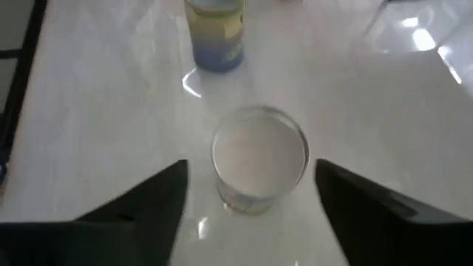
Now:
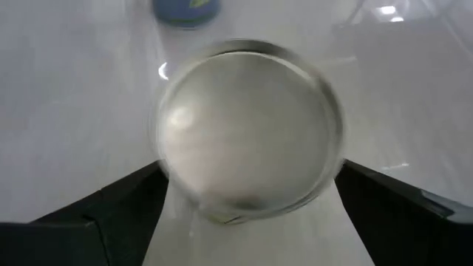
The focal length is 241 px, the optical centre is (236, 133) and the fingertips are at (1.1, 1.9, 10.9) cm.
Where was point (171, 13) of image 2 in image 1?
[209, 64]
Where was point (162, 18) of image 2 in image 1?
[202, 66]
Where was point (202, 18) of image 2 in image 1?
[231, 67]
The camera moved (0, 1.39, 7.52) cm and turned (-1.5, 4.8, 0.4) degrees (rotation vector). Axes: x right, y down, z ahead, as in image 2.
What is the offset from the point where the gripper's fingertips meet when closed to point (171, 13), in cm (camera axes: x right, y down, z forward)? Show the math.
In image 1: (209, 64)
Lens distortion: small
Corrected for the turn = (209, 64) rotated by (1.5, -4.8, -0.4) degrees = (187, 56)
Disparity in y = 56 - 13 = 43 px
Pixels from centre = 56 - 133 = -77 px
Depth = (focal length * move down - pixels from centre * move ahead) / disparity = (241 * 1.39 - (-77) * 7.52) / 43 = (334.99 - (-579.04)) / 43 = 914.03 / 43 = 21.3 cm
Right of the camera = (x - centre x) * depth / focal length = (171 - 236) * 21.3 / 241 = -5.7 cm
Down from the camera = (y - centre y) * depth / focal length = (13 - 133) * 21.3 / 241 = -10.6 cm
From the fingertips = (right, down, depth) - fingertips = (-5.7, -10.6, 21.3) - (1.1, 1.9, 10.9) = (-6.8, -12.5, 10.4) cm
Between the fingers? no
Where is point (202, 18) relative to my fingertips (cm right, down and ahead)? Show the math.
In image 1: (231, 67)
Lens distortion: small
Corrected for the turn = (231, 67) rotated by (1.5, -4.8, -0.4) degrees = (210, 60)
Disparity in y = 60 - 18 = 42 px
Pixels from centre = 60 - 133 = -73 px
Depth = (focal length * move down - pixels from centre * move ahead) / disparity = (241 * 1.39 - (-73) * 7.52) / 42 = (334.99 - (-548.96)) / 42 = 883.95 / 42 = 21.0 cm
Right of the camera = (x - centre x) * depth / focal length = (202 - 236) * 21.0 / 241 = -3.0 cm
Down from the camera = (y - centre y) * depth / focal length = (18 - 133) * 21.0 / 241 = -10.0 cm
From the fingertips = (right, down, depth) - fingertips = (-3.0, -10.0, 21.0) - (1.1, 1.9, 10.9) = (-4.1, -11.9, 10.1) cm
Between the fingers? no
